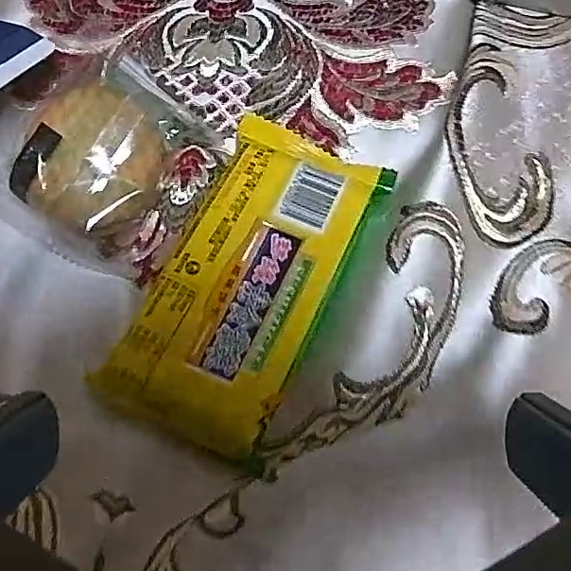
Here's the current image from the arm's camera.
How wide should I open the fingers to get around the yellow snack packet at column 215, row 342? (in centimetres) Roughly is fine. Reply in plain English.
=> roughly 5 cm
Give me the depth of the yellow snack packet at column 215, row 342. (in centimetres) Roughly is fine. Reply in plain English.
=> The yellow snack packet at column 215, row 342 sits about 20 cm away.
